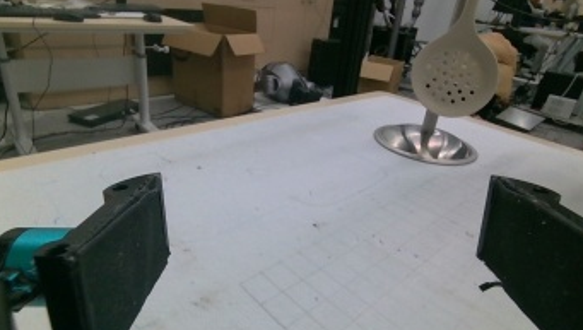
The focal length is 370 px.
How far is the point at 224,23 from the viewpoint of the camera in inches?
93.07

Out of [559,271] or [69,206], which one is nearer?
[559,271]

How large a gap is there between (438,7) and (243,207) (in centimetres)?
385.7

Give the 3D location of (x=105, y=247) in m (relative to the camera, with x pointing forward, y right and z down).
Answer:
(0.069, -0.035, 0.016)

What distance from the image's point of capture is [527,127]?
114.82 inches

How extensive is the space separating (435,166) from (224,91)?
1.95m

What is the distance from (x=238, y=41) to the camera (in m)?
2.18

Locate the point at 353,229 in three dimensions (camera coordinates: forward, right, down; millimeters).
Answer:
(332, 55, 58)

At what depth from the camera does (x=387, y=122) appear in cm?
64.1

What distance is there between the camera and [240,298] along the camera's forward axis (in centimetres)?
24.1

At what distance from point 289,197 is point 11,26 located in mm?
1369

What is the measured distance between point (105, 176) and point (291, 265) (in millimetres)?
217

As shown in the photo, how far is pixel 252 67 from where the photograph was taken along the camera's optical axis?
7.795ft

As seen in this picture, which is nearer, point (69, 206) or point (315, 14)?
point (69, 206)

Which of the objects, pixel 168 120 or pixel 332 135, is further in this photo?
pixel 168 120

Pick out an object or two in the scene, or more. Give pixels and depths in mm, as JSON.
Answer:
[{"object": "spoon", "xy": [452, 72], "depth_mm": 464}]

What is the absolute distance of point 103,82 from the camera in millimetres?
1854

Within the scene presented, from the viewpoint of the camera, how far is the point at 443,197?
414 millimetres
